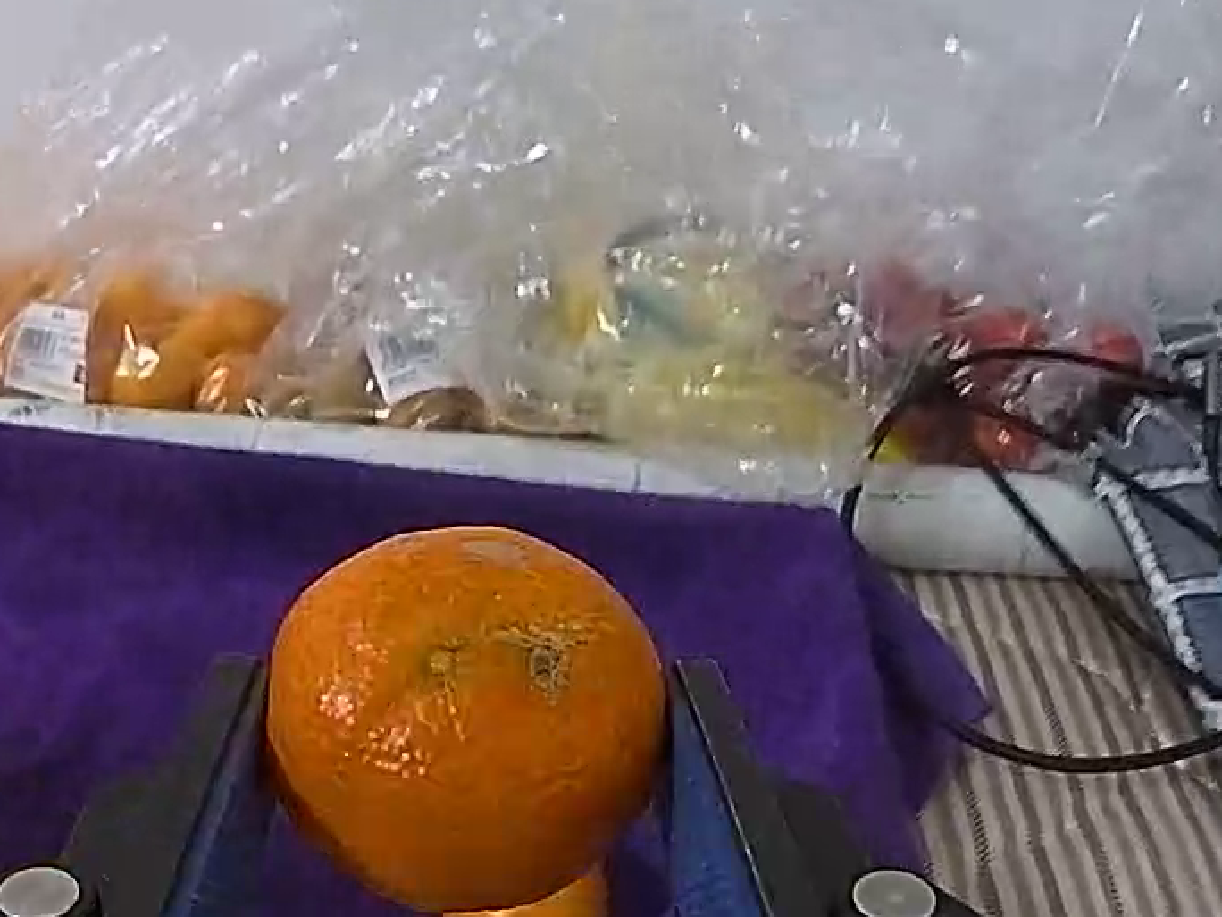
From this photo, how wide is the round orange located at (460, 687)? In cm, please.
4.0
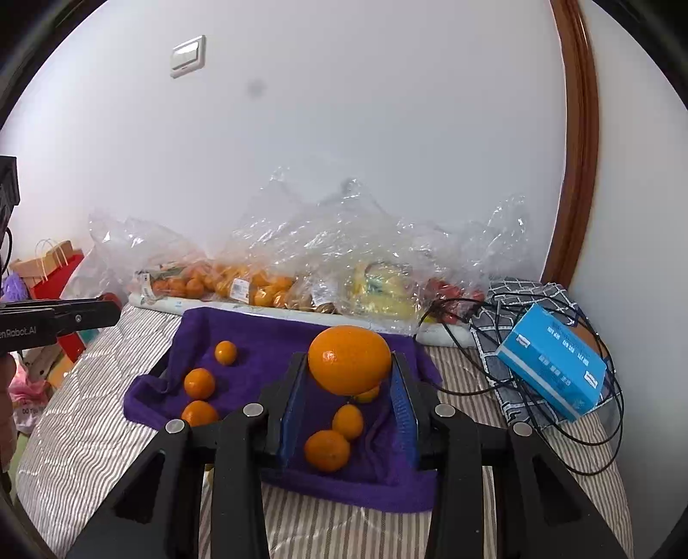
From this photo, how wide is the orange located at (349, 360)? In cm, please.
3.5
